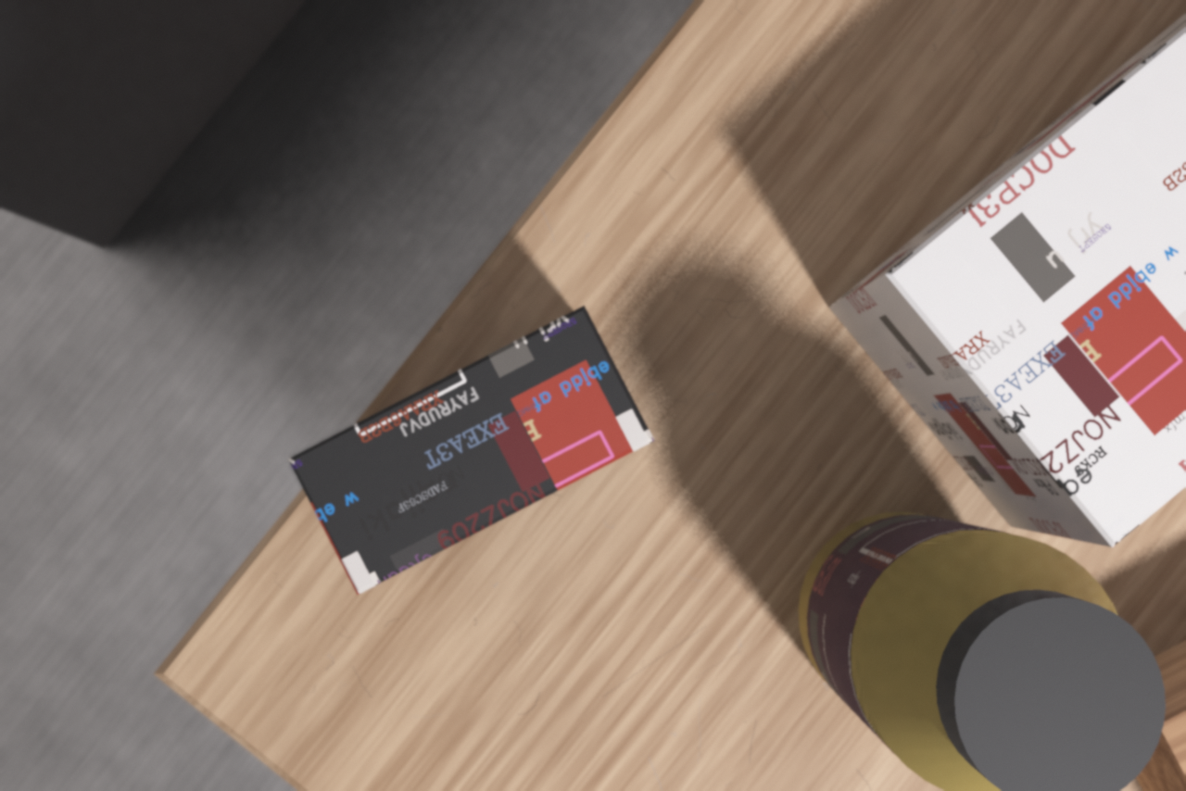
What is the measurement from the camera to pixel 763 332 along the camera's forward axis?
0.362 m

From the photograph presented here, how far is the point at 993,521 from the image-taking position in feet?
1.183

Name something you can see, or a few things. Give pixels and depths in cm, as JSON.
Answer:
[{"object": "box", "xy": [471, 449], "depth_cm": 30.3}]

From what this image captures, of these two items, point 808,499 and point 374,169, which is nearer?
point 808,499

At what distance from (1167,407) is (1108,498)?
19 mm

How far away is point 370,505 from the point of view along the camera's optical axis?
30.3 centimetres

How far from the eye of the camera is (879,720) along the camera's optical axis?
272mm

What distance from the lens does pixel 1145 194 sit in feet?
0.952

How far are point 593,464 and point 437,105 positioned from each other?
90.1 cm

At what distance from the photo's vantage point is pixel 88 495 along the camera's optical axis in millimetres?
1162

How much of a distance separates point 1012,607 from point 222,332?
38.76 inches

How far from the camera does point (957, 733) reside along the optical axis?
0.237 m

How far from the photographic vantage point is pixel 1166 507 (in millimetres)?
361

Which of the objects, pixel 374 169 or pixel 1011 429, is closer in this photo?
pixel 1011 429

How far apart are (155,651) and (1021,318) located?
96.9 cm

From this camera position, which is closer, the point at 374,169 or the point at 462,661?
the point at 462,661

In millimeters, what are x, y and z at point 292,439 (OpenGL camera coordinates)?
(-211, -31, -1163)

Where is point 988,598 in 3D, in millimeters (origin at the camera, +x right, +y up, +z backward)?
(60, -31, -254)
